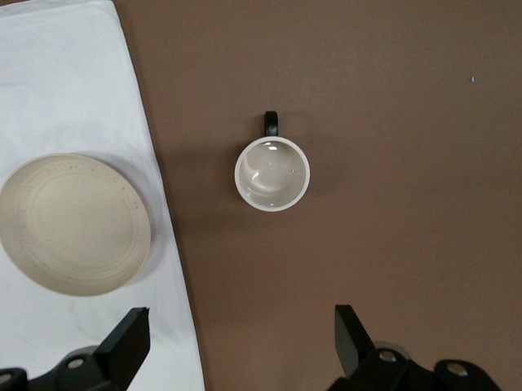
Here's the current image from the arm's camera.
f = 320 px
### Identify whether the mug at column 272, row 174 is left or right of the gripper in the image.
right

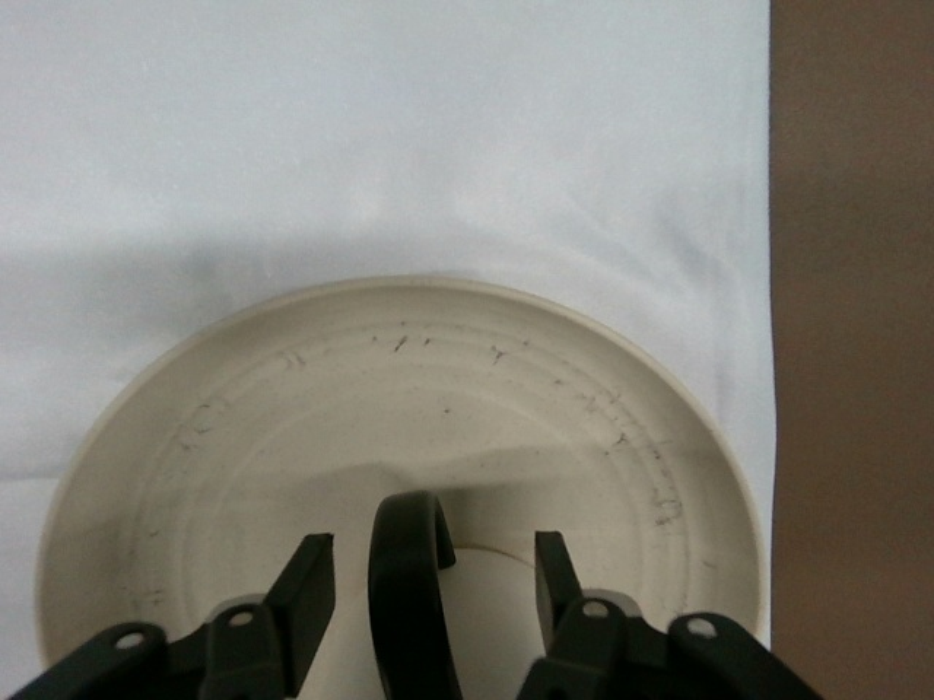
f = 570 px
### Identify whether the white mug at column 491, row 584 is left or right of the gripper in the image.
right

